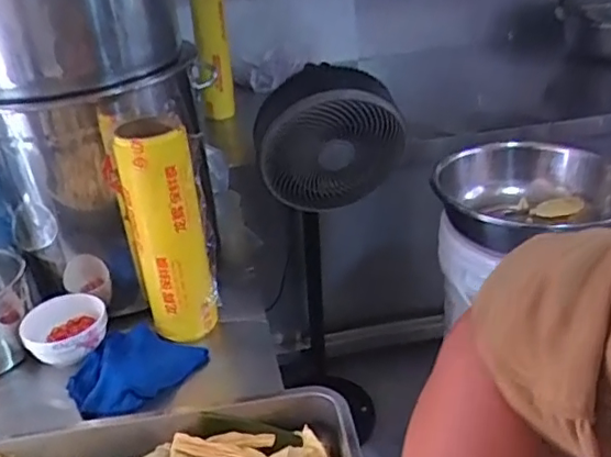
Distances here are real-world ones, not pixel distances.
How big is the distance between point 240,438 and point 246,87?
1.646 metres

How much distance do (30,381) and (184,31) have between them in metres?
1.107

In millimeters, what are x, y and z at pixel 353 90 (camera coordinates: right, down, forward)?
(87, -252, 1167)

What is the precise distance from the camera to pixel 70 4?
0.858 meters

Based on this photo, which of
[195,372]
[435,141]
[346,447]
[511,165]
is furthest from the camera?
[435,141]

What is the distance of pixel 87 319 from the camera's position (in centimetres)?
98.0

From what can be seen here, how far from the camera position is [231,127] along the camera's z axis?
195.5cm

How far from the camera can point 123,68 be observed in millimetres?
906

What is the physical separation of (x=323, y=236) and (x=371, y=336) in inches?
24.35

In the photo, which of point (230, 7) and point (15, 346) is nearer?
point (15, 346)

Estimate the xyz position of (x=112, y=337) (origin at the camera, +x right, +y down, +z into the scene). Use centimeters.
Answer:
(-29.0, 16.4, 96.1)

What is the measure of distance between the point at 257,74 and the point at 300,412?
157.1 cm

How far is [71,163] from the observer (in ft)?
3.186

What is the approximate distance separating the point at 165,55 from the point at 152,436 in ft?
1.781

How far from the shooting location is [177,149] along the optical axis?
0.804 m

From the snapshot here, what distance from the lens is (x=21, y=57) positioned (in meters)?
0.847

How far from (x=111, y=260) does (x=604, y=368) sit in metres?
0.971

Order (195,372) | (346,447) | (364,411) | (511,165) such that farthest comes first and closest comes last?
(364,411) > (511,165) > (195,372) > (346,447)

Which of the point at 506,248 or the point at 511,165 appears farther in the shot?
the point at 511,165

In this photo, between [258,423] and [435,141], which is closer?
[258,423]

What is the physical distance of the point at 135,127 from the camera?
0.830 m

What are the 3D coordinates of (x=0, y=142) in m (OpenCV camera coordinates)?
(-0.428, -0.121, 0.896)

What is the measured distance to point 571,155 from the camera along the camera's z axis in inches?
47.91
